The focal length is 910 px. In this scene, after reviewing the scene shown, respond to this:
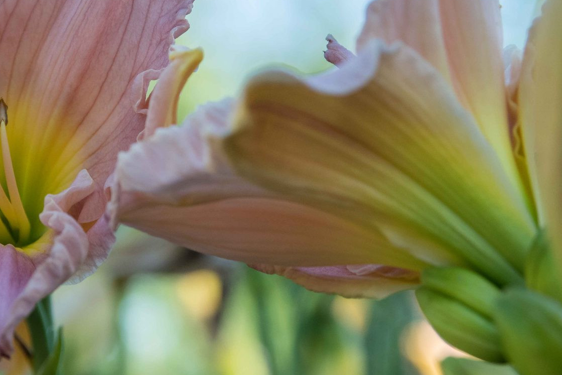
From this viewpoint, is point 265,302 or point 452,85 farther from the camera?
point 265,302

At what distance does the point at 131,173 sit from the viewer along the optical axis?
23cm

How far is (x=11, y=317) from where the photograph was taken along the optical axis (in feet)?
0.77

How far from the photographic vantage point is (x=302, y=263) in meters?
0.28

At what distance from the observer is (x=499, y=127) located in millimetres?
300

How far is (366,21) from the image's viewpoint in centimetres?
27

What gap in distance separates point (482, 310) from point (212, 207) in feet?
0.26

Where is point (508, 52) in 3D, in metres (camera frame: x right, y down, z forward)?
(0.08, -0.05, 0.33)

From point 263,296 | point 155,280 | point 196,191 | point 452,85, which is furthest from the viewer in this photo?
point 155,280

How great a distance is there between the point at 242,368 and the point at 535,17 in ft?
3.60

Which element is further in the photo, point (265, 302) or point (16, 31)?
point (265, 302)

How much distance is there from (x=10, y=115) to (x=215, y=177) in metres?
0.13

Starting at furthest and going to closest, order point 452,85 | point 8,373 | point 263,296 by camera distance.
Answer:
point 263,296, point 8,373, point 452,85

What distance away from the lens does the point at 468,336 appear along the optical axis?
0.86ft

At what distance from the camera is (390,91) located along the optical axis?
9.5 inches

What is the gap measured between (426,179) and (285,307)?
91 centimetres

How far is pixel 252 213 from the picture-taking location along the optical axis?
260mm

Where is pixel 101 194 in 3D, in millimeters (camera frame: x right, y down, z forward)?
(-55, 2, 275)

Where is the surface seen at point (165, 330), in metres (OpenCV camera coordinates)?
(-0.18, 0.22, 1.42)

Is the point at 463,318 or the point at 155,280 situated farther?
the point at 155,280

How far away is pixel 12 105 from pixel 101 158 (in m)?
0.05

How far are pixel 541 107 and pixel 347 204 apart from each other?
6 centimetres

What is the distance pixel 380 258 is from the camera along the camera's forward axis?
28 centimetres
